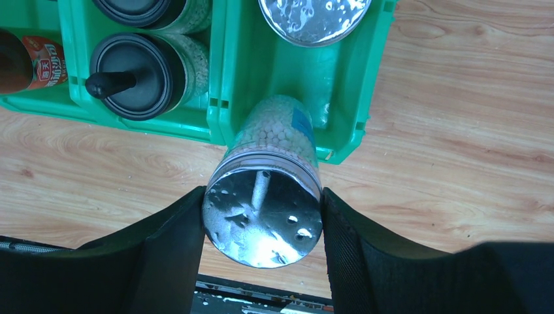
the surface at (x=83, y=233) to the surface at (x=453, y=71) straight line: 509mm
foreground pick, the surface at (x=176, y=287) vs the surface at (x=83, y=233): the surface at (x=176, y=287)
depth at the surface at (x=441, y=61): 280mm
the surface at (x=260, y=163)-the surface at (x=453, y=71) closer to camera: the surface at (x=260, y=163)
